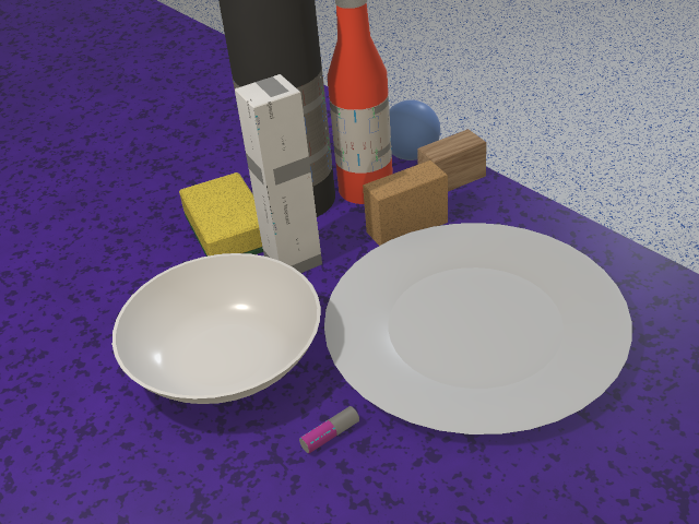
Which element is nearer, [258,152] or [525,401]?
[525,401]

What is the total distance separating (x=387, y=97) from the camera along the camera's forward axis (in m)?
0.899

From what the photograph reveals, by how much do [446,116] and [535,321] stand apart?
215.3 cm

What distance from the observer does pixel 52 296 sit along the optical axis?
0.880 meters

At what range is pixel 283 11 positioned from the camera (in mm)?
795

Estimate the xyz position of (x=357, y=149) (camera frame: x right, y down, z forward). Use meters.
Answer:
(0.008, -0.115, 0.913)

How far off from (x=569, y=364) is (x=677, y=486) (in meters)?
0.132

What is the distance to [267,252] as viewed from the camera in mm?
880

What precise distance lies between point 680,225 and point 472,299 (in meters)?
1.726

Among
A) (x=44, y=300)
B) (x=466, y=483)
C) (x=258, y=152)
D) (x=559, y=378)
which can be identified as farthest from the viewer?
(x=44, y=300)

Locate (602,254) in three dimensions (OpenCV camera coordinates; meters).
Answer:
(0.243, -0.007, 0.865)

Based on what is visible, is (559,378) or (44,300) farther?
(44,300)

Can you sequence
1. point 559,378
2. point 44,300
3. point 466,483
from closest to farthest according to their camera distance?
point 466,483 < point 559,378 < point 44,300

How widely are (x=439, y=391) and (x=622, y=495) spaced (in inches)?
6.39

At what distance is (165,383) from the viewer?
76.0 centimetres

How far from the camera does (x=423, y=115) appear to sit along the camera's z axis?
972mm

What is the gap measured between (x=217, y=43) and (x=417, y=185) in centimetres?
53.8

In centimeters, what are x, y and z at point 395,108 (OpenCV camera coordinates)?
(5.1, -16.8, 98.2)

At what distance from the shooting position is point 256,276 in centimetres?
83.2

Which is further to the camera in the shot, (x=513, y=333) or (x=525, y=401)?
(x=513, y=333)

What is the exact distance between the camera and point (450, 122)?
112.12 inches

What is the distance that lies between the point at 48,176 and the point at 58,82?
236mm

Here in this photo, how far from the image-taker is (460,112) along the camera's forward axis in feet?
9.478
